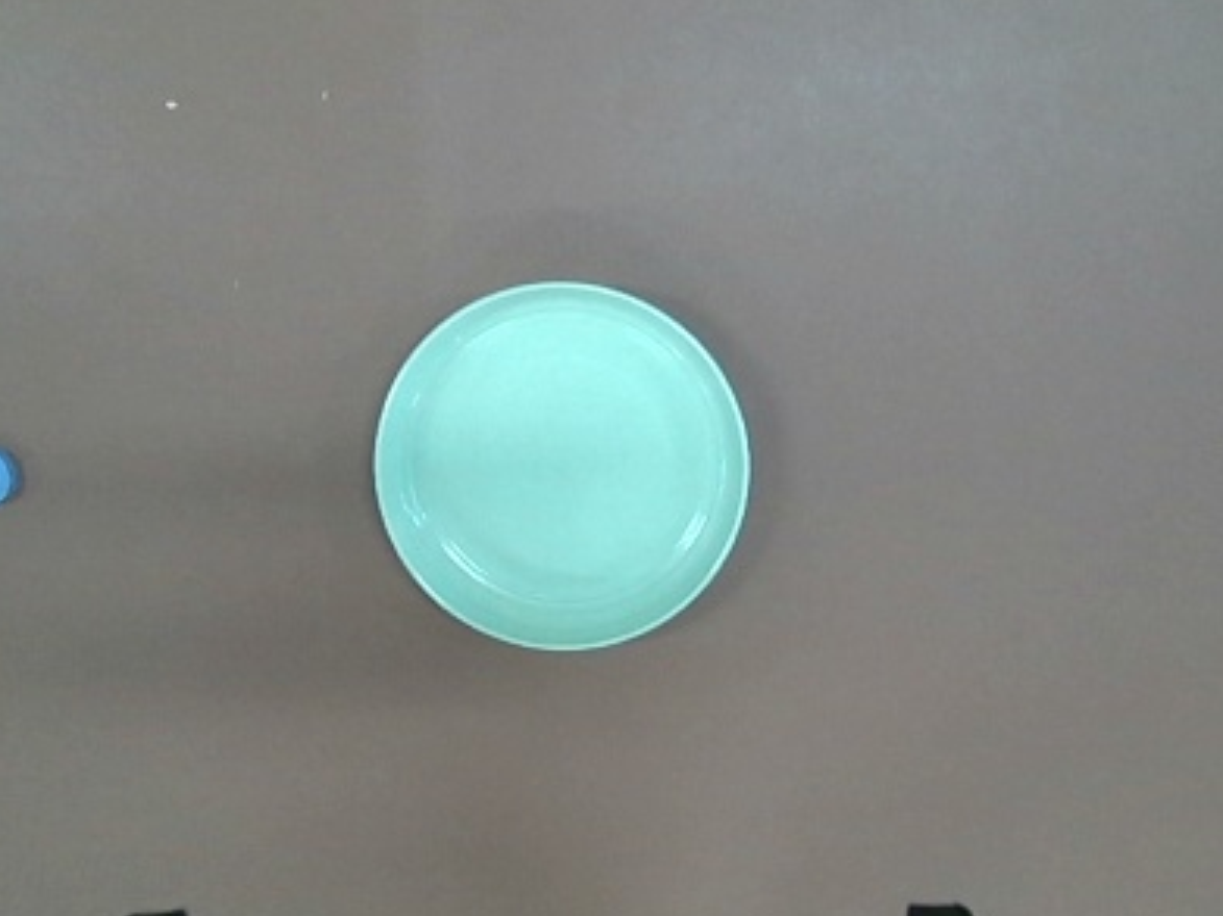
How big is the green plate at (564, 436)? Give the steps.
Actual size: about 19.8 cm
Edges: (376, 465), (749, 465)
Size in the image = 749 - 376 = 373 px
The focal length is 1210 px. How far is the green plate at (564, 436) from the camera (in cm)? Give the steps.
Depth = focal length * actual size / size in the image = 1210 * 19.8 / 373 = 64.2 cm
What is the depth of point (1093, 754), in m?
0.692
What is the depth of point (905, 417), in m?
0.656
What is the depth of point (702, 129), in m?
0.629
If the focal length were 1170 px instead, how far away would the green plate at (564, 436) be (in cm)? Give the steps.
Depth = focal length * actual size / size in the image = 1170 * 19.8 / 373 = 62.1 cm
